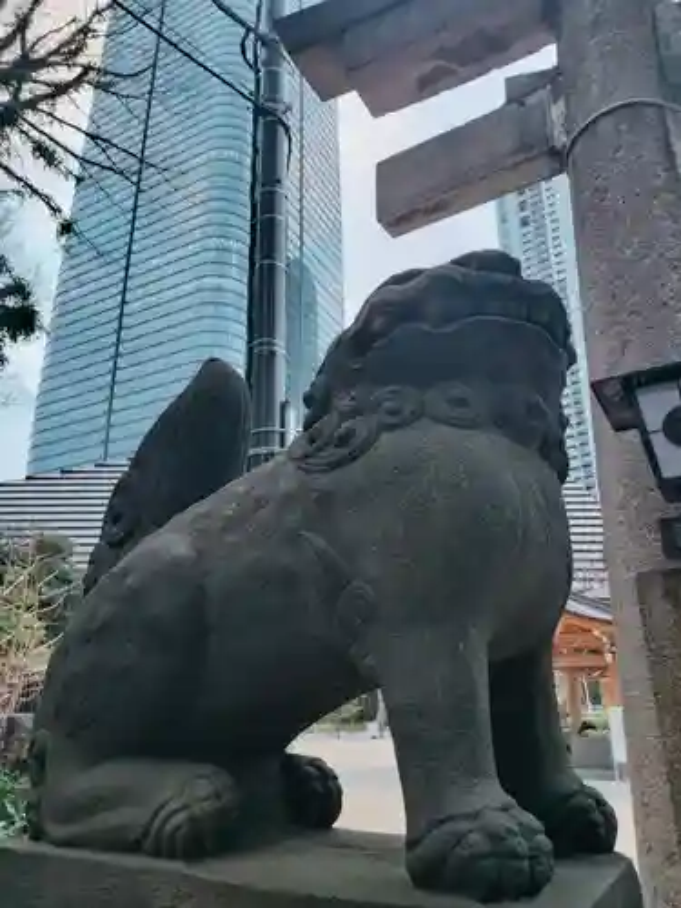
I'd like to know the distance between the stone guardian lion at (353, 612) and the spot at (634, 676). (Unit: cm) Number only.
=> 98
Need to know if the spot at (634, 676) is further from the camera than the stone guardian lion at (353, 612). Return a boolean.
=> True
What's the depth of the spot at (547, 565) in this frame (cm)? Number only.
=> 182
